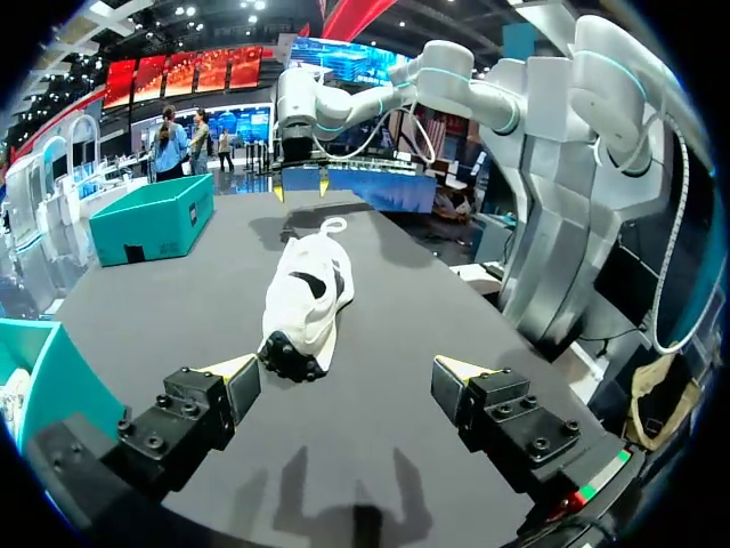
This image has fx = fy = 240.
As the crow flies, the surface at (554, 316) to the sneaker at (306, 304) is 75 cm.
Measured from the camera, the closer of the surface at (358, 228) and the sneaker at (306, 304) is the sneaker at (306, 304).
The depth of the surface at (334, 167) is 244 cm.
